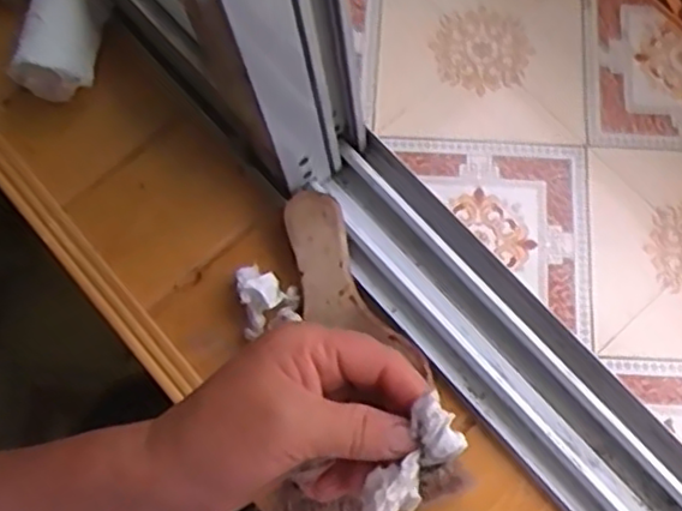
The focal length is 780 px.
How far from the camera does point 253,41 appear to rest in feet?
1.191

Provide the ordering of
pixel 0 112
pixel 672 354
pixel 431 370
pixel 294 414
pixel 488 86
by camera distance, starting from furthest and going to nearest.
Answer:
pixel 488 86
pixel 672 354
pixel 0 112
pixel 431 370
pixel 294 414

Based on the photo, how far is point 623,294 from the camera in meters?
1.373

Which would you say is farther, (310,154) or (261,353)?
(310,154)

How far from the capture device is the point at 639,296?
1.365 m

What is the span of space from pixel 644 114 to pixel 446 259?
115.5cm

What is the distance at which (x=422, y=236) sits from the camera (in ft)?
1.651

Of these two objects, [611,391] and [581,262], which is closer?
[611,391]

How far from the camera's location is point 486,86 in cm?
154.7

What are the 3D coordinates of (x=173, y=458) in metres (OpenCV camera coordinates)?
(-0.068, 0.083, 0.329)

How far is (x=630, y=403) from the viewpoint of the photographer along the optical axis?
0.455 metres

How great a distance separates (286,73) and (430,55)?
1.222m

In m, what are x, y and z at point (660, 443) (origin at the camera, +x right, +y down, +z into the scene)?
(0.190, 0.112, 0.445)

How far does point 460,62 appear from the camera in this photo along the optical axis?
5.096ft

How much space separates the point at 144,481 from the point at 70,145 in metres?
0.280

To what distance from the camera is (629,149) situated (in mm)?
1473

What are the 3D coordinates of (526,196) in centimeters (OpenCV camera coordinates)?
(34.9, -11.2, 144.3)

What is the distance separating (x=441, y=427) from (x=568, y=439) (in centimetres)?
15.8

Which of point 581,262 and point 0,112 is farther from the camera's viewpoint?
point 581,262

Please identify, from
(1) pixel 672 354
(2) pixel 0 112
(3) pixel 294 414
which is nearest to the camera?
(3) pixel 294 414

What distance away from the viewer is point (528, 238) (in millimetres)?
1429

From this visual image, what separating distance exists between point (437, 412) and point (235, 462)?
0.273 ft

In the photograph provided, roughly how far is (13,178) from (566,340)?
37.0 cm
